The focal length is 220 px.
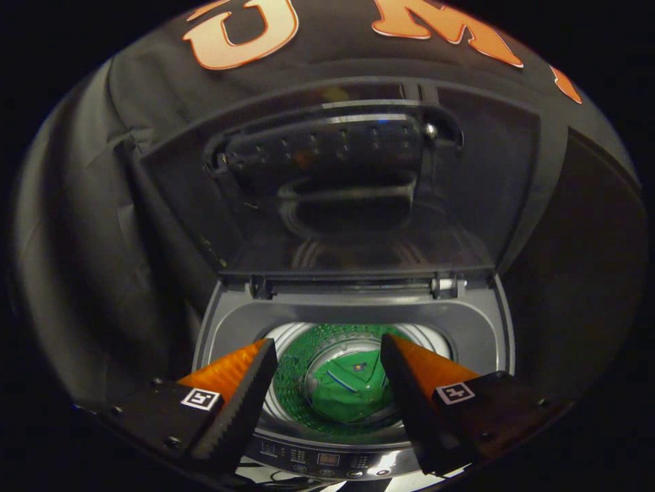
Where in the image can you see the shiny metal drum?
[293,362]

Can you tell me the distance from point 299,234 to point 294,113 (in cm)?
13.0

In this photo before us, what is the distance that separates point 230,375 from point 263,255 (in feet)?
0.58

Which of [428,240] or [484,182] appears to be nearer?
[484,182]

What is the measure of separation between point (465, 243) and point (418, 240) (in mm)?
51

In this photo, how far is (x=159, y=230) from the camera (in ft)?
1.77

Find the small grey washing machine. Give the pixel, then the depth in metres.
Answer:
[355,311], 0.235 metres

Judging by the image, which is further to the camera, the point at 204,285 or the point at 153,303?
the point at 204,285

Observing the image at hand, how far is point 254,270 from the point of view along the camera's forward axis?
0.898ft

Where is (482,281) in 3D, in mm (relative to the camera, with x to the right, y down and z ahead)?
(179, 44, 210)

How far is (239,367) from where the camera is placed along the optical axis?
9.7cm

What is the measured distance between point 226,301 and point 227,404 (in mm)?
229

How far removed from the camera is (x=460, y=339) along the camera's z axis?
0.20 meters

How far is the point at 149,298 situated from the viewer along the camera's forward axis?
473 millimetres

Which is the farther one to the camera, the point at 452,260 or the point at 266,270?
the point at 266,270

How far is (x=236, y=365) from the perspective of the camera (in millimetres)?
100

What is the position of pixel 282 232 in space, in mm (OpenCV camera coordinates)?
(-45, -16, 222)

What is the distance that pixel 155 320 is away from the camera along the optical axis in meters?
0.43

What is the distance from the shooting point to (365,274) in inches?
9.41
